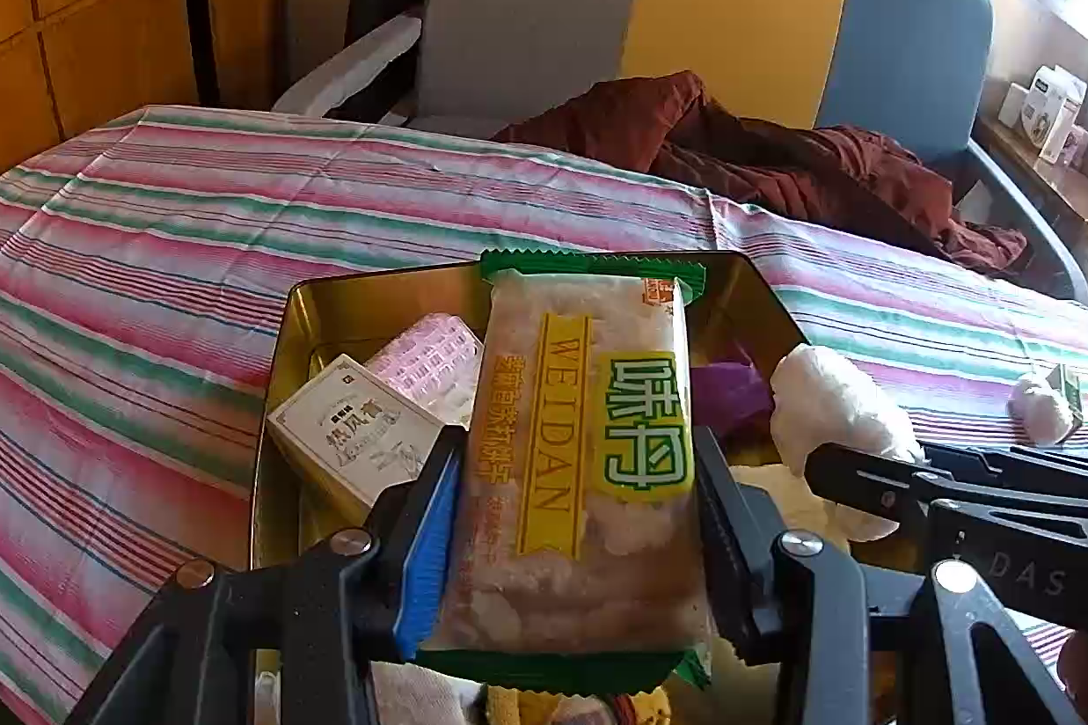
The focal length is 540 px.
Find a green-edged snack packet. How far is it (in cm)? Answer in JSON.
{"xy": [573, 587], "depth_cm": 8.6}
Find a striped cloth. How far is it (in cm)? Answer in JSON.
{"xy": [153, 206], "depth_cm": 38.3}
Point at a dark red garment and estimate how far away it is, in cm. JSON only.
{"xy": [842, 178], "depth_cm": 55.7}
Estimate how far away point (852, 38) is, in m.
0.815
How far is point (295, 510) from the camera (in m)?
0.215
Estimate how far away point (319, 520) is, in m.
0.220
